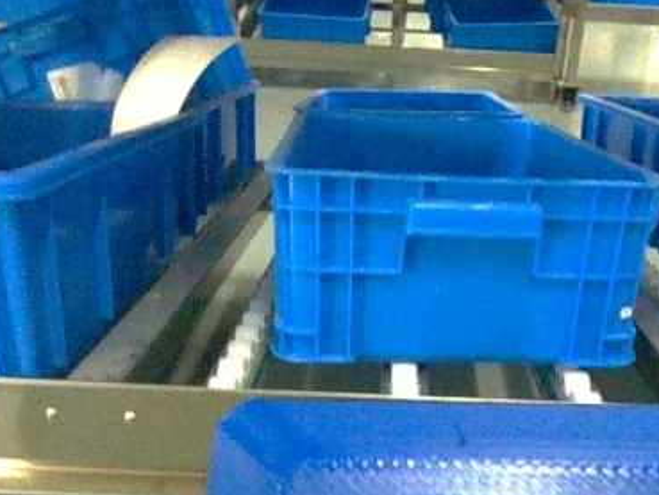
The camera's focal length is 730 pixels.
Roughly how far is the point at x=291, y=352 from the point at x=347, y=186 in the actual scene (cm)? 14.4cm
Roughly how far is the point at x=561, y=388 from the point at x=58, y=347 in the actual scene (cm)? 40.0cm
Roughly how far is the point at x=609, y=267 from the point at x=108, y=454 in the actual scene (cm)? 41.4cm
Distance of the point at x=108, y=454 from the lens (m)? 0.541m
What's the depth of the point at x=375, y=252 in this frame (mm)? 564mm
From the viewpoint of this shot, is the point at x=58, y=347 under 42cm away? no
